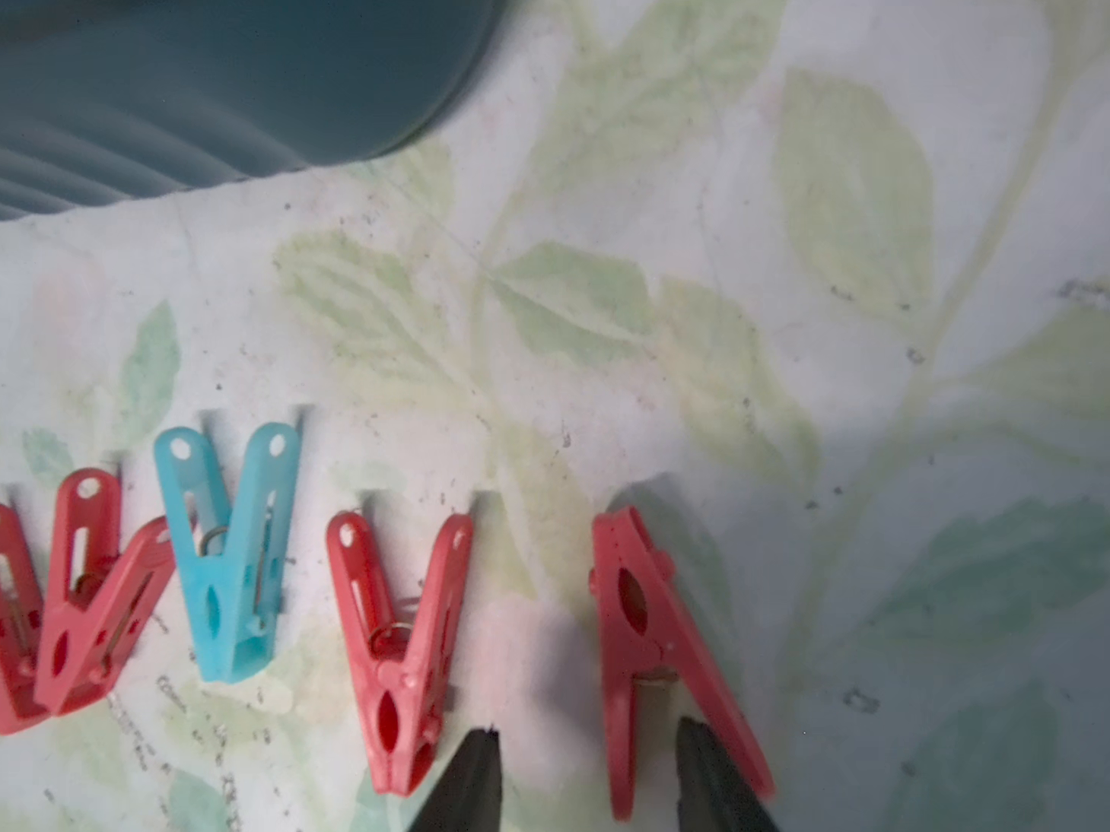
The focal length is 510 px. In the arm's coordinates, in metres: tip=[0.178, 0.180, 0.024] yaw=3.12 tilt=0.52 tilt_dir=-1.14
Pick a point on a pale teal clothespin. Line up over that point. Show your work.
Pale teal clothespin: at (230, 569)
Where the gripper would land: (593, 711)
Gap right in the picture ≈ -0.080 m
Gap up in the picture ≈ 0.026 m
Picture right, in the arm's axes = (cos(yaw), sin(yaw)) = (cos(3.12), sin(3.12)) = (-1.000, 0.022)
Picture up, in the arm's axes = (-sin(yaw), cos(yaw)) = (-0.022, -1.000)
Move = gap right · picture right + gap up · picture up = -0.080 · (-1.000, 0.022) + 0.026 · (-0.022, -1.000) = (0.079, -0.028) m
Goal = tip + move = (0.178, 0.180) + (0.079, -0.028) = (0.257, 0.152) m
Distance to move = √(0.079² + (-0.028)²) = 0.084 m
Lined up to begin with (within 0.02 m)? 0.084 ≥ 0.02, so no
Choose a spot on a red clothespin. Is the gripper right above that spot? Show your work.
Red clothespin: at (652, 642)
Where the gripper would land: (593, 711)
Gap right in the picture ≈ 0.014 m
Gap up in the picture ≈ 0.018 m
Picture right, in the arm's axes = (cos(yaw), sin(yaw)) = (cos(3.12), sin(3.12)) = (-1.000, 0.022)
Picture up, in the arm's axes = (-sin(yaw), cos(yaw)) = (-0.022, -1.000)
Move = gap right · picture right + gap up · picture up = 0.014 · (-1.000, 0.022) + 0.018 · (-0.022, -1.000) = (-0.014, -0.018) m
Goal = tip + move = (0.178, 0.180) + (-0.014, -0.018) = (0.164, 0.162) m
Distance to move = √((-0.014)² + (-0.018)²) = 0.023 m
Lined up (within 0.02 m)? 0.023 ≥ 0.02, so no
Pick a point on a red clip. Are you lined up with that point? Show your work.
Red clip: at (99, 607)
Where the gripper would land: (593, 711)
Gap right in the picture ≈ -0.116 m
Gap up in the picture ≈ 0.015 m
Picture right, in the arm's axes = (cos(yaw), sin(yaw)) = (cos(3.12), sin(3.12)) = (-1.000, 0.022)
Picture up, in the arm's axes = (-sin(yaw), cos(yaw)) = (-0.022, -1.000)
Move = gap right · picture right + gap up · picture up = -0.116 · (-1.000, 0.022) + 0.015 · (-0.022, -1.000) = (0.116, -0.018) m
Goal = tip + move = (0.178, 0.180) + (0.116, -0.018) = (0.294, 0.162) m
Distance to move = √(0.116² + (-0.018)²) = 0.117 m
Lined up (within 0.02 m)? 0.117 ≥ 0.02, so no
